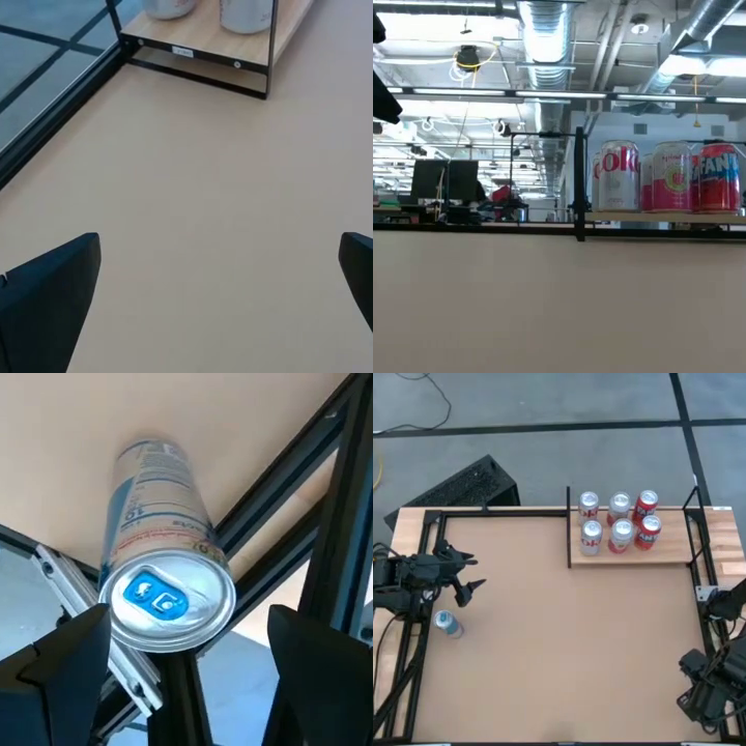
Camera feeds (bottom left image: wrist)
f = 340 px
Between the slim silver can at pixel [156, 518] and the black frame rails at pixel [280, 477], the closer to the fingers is the slim silver can.
